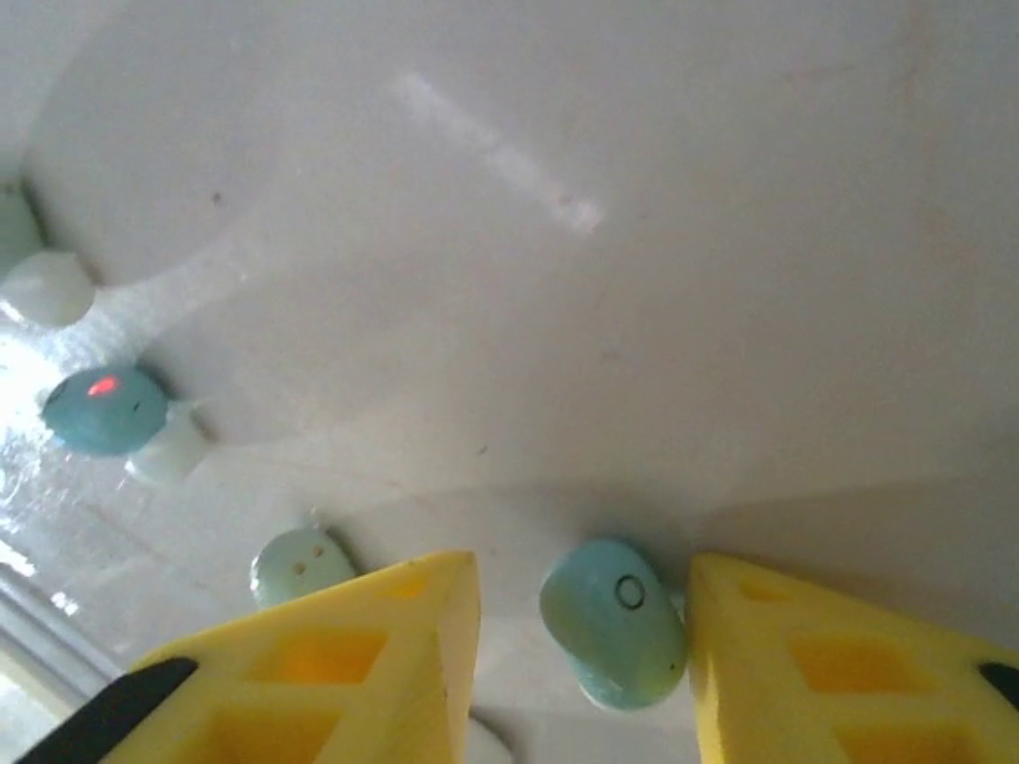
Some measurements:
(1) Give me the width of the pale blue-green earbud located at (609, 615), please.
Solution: About 0.6 in, judging by the image.
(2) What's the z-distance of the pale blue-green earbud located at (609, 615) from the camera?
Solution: 3.4 in.
